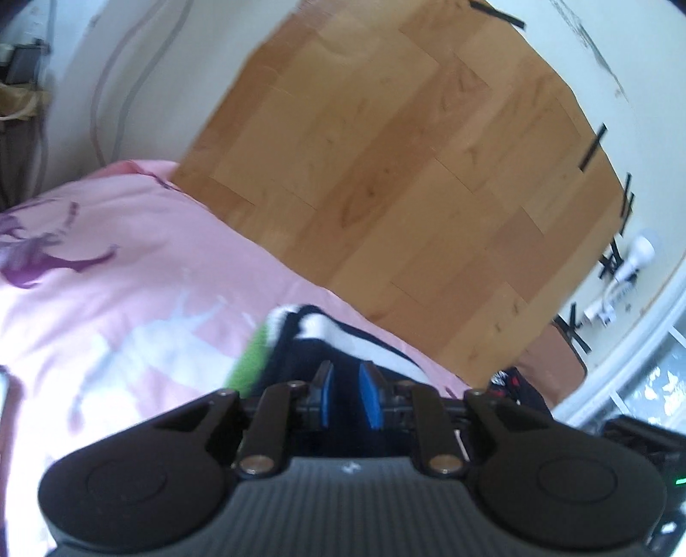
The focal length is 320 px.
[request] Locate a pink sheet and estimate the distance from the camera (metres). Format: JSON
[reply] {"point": [129, 257], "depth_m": 0.252}
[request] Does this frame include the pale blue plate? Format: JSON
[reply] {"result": false}
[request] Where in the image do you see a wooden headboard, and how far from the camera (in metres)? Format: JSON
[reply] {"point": [386, 172], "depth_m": 0.467}
